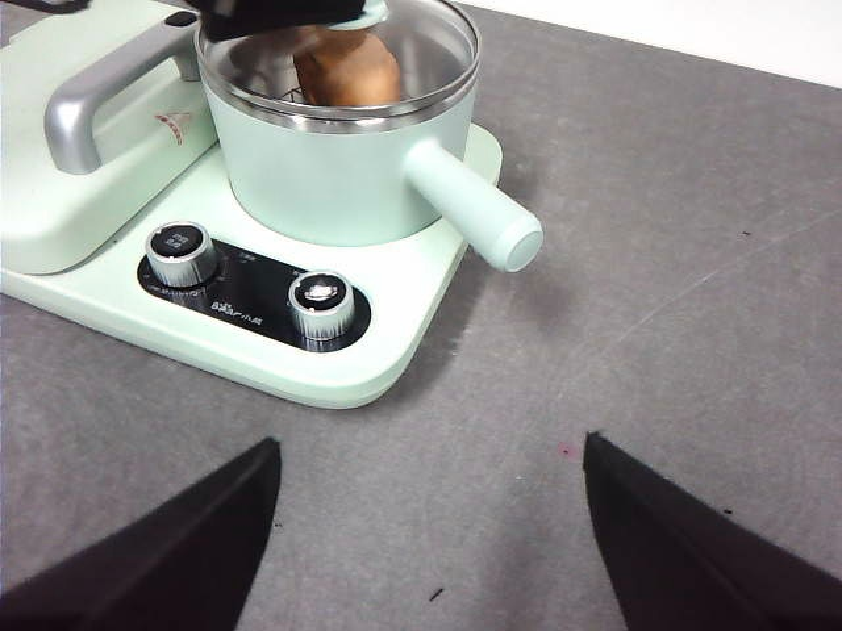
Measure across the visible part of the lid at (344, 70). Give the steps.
True size ≈ 14.6 cm
Endpoints: (216, 94), (478, 46)
Apparent size = √((478 − 216)² + (94 − 46)²) = 266 px
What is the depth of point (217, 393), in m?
0.348
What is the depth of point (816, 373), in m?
0.386
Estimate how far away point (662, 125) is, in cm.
56.6
